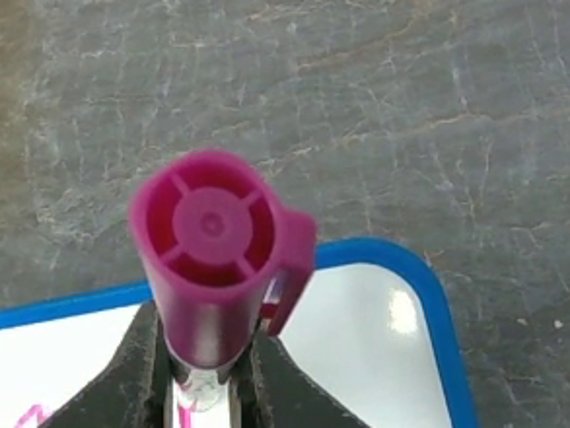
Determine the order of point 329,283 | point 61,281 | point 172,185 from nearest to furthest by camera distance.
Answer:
point 172,185 < point 329,283 < point 61,281

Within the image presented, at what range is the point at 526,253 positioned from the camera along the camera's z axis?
32.4 centimetres

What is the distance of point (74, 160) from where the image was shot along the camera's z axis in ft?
1.406

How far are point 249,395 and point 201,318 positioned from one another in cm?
1.9

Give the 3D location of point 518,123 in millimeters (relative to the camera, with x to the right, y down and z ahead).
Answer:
(101, -39, 345)

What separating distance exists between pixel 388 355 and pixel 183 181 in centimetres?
13.1

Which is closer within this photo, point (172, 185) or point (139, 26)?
point (172, 185)

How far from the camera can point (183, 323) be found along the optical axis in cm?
9.0

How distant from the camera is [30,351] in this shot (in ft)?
0.743

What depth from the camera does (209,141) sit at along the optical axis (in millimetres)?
400

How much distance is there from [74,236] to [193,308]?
344mm

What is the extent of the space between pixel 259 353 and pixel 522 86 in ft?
0.884

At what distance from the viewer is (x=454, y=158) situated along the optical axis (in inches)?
13.75

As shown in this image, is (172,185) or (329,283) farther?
(329,283)

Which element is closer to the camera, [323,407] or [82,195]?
[323,407]

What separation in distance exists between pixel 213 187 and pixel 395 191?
280mm

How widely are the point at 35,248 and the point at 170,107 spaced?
4.30 inches

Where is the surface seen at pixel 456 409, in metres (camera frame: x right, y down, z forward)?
(0.044, 0.050, 0.199)

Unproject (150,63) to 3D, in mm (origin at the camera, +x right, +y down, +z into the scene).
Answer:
(-77, -86, 433)

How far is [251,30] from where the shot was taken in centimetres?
41.4

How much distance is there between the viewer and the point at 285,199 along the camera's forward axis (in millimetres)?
373

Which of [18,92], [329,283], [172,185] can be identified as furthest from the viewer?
[18,92]

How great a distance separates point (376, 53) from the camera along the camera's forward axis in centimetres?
38.2
